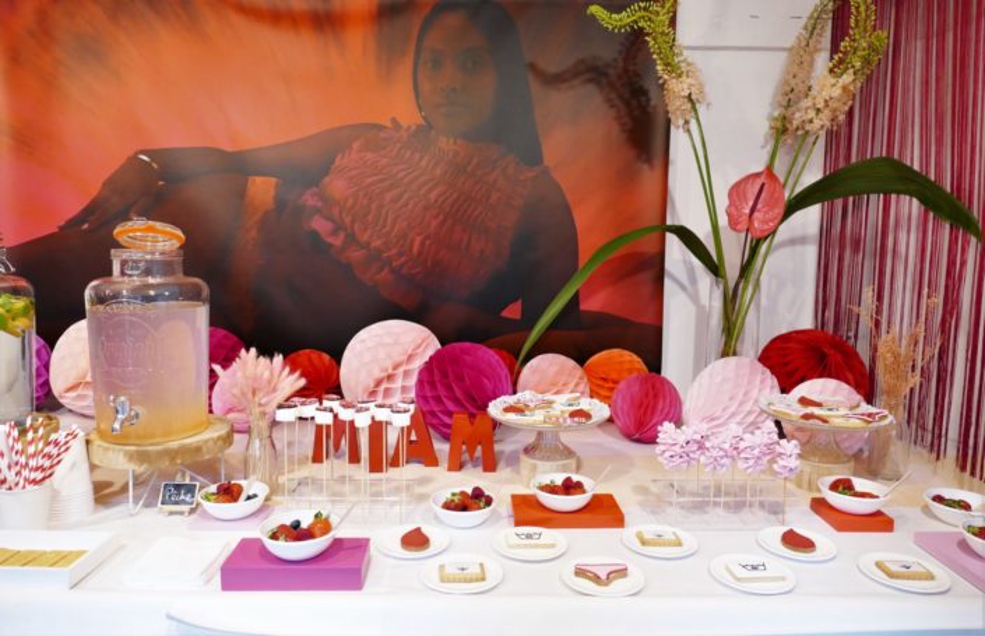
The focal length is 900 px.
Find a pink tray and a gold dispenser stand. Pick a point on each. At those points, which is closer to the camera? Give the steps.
Pink tray: pixel (296, 572), depth ≈ 128.6 cm
Gold dispenser stand: pixel (162, 454), depth ≈ 152.0 cm
Compare the depths: 128.6 < 152.0
Answer: pink tray
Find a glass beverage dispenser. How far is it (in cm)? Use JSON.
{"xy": [147, 338], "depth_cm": 156.7}
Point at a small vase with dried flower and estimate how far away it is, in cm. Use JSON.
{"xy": [896, 385], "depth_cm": 169.4}
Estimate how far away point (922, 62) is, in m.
1.762
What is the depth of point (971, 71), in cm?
163.4
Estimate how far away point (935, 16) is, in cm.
172.3
